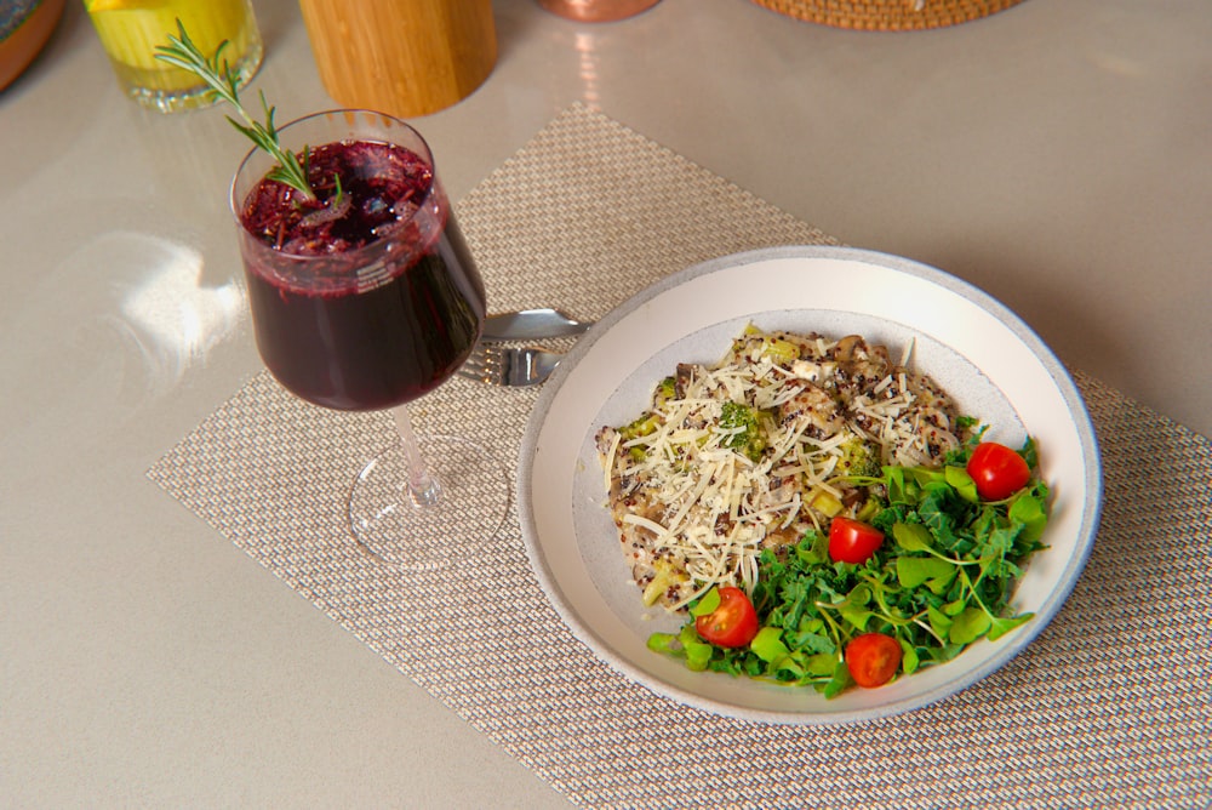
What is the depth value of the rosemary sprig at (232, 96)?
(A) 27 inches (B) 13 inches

A

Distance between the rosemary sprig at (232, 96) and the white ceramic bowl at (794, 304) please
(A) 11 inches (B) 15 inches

A

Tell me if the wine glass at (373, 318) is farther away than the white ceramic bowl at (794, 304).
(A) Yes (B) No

B

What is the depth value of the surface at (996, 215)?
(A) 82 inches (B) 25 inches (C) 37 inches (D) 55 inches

C

